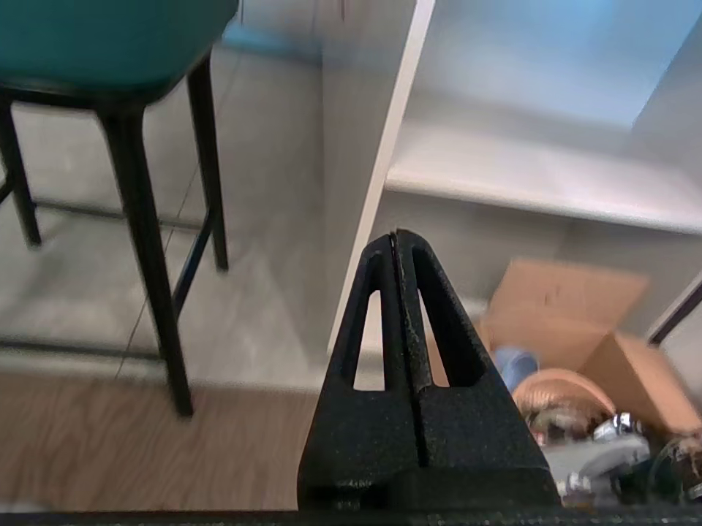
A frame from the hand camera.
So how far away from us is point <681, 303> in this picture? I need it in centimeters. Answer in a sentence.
Point <681, 303> appears at a camera distance of 82.6cm.
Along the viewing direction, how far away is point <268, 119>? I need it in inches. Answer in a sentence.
The estimated depth of point <268, 119> from the camera is 69.0in.
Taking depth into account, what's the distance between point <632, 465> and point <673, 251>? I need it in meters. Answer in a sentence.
Point <632, 465> and point <673, 251> sit about 0.407m from each other.
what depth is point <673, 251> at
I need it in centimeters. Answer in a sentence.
Seen from the camera, point <673, 251> lies at a depth of 83.1cm.
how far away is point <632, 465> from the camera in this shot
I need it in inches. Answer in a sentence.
Point <632, 465> has a depth from the camera of 25.1in.
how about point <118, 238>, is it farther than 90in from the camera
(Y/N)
N
